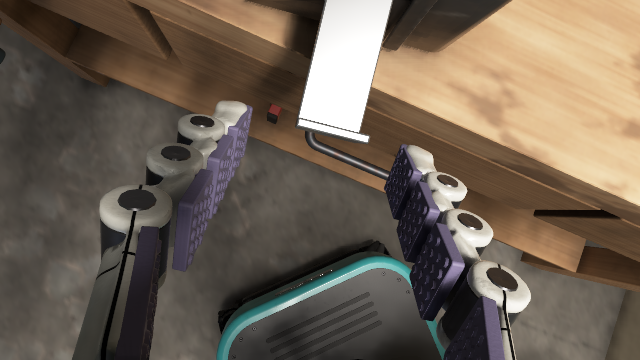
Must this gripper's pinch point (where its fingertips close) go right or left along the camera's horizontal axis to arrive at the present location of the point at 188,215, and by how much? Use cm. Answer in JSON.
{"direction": "left", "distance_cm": 3.2}

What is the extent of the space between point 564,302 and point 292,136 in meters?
0.949

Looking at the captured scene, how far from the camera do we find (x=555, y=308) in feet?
3.838

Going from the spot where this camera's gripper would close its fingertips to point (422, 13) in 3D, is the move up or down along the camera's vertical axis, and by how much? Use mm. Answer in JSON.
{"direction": "up", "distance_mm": 93}

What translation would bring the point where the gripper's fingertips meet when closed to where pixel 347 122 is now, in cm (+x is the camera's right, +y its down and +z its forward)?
(1.3, -2.4, 4.6)

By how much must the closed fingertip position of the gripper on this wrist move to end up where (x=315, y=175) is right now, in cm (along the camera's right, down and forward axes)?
(-1.3, -0.8, 95.9)

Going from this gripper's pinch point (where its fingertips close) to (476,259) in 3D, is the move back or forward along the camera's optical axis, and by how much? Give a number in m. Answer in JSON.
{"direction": "back", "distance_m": 0.043}

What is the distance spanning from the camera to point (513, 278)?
9.9 cm

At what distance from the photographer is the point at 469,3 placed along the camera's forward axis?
0.721ft

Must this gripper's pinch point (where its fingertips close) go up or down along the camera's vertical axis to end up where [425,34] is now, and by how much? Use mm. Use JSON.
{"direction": "up", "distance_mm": 94}

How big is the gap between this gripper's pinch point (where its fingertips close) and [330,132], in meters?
0.025

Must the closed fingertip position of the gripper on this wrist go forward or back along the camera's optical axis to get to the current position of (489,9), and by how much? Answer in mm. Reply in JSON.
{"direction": "forward", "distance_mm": 72}

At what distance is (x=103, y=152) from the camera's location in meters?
1.044

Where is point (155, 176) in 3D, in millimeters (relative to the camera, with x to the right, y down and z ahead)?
(-44, -1, 106)

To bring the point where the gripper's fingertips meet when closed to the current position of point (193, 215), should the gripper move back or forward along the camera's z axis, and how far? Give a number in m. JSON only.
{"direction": "back", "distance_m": 0.053}

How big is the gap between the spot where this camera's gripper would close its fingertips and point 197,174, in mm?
55

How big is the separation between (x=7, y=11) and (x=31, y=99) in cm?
44.7

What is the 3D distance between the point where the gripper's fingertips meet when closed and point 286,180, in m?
0.953

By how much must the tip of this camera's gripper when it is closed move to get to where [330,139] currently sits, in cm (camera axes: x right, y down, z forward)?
(2.3, -8.7, 74.8)

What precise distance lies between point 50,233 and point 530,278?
1319mm
